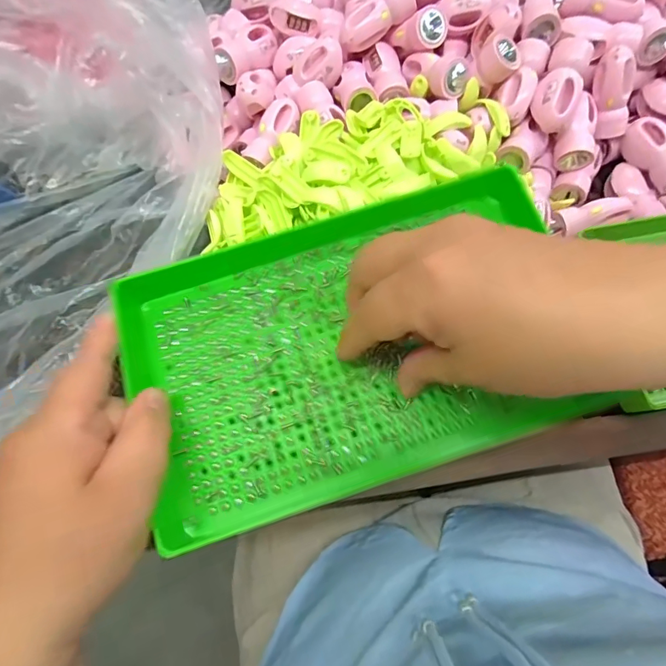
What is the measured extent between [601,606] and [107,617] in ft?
2.950

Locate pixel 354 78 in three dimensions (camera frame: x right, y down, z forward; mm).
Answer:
(19, -221, 377)

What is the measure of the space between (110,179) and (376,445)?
339mm

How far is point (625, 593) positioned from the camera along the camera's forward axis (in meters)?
0.270

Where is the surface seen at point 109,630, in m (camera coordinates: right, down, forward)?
(-0.423, 0.564, 0.822)

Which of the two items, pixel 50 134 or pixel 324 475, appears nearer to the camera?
pixel 324 475

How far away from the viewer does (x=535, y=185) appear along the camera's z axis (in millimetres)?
372

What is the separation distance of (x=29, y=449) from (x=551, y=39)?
0.451 m

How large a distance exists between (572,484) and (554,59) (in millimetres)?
400

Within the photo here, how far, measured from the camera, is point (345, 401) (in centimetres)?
24.5

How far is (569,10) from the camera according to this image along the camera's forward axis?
35.6 cm

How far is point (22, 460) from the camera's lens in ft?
0.587

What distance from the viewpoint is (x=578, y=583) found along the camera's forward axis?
11.20 inches

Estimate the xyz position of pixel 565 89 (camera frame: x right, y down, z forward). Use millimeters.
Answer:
(183, -192, 341)

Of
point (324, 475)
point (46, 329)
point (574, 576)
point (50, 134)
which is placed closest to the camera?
point (324, 475)

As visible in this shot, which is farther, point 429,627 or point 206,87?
point 206,87

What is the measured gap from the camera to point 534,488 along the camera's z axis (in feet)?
1.472

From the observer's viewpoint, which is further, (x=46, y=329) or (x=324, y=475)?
(x=46, y=329)

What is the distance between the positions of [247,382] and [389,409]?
83mm

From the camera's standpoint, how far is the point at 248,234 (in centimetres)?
33.2

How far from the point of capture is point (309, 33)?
397 mm

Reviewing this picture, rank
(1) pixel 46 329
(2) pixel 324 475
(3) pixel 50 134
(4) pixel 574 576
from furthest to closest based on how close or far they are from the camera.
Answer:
(3) pixel 50 134 → (1) pixel 46 329 → (4) pixel 574 576 → (2) pixel 324 475
